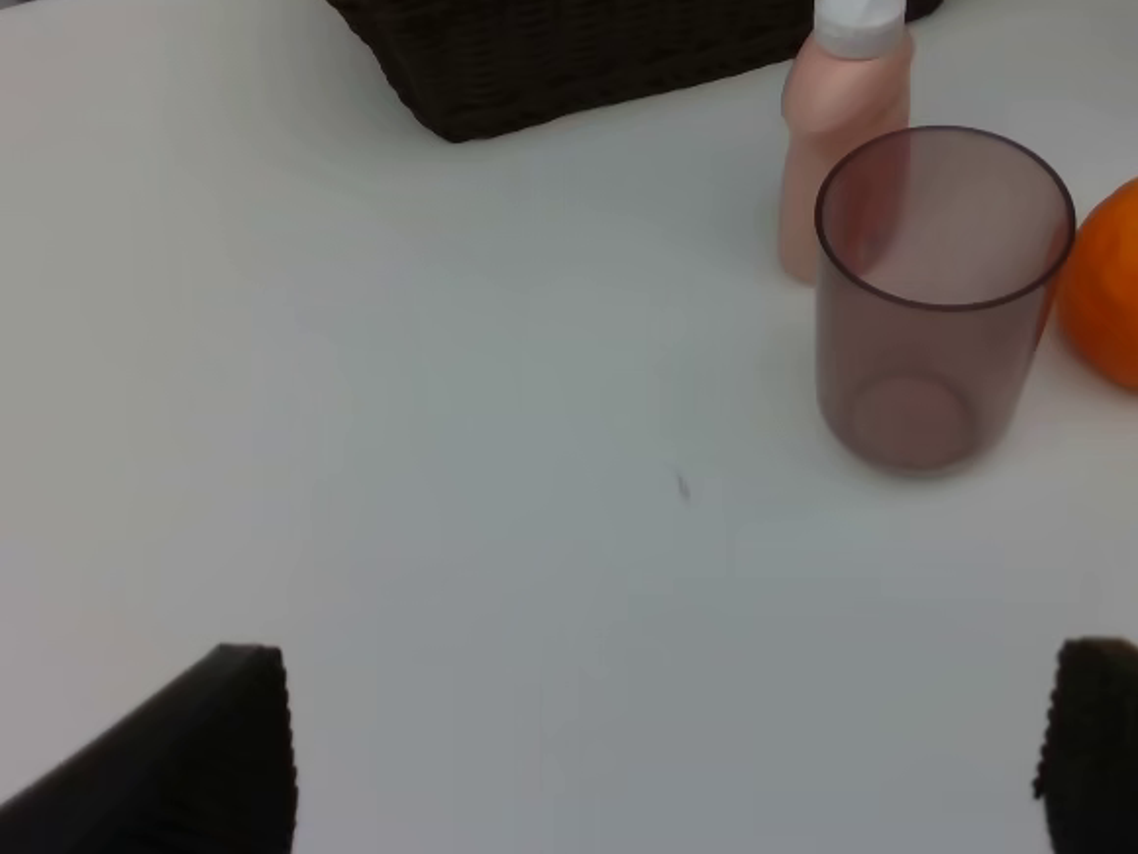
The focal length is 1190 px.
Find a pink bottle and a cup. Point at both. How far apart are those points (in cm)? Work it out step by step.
Pink bottle: pixel (848, 89), depth ≈ 38.5 cm
Cup: pixel (944, 224), depth ≈ 37.8 cm
Gap across the image ≈ 5.3 cm
Depth gap = 38.5 − 37.8 = 0.7 cm
Straight-line distance = √(gap across the image² + depth gap²) = √(5.3² + 0.7²) = 5.3 cm
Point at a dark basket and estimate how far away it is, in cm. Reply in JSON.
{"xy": [507, 20], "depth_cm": 45.8}
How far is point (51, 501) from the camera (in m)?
0.41
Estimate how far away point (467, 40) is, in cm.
46.1
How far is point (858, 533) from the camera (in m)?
0.39
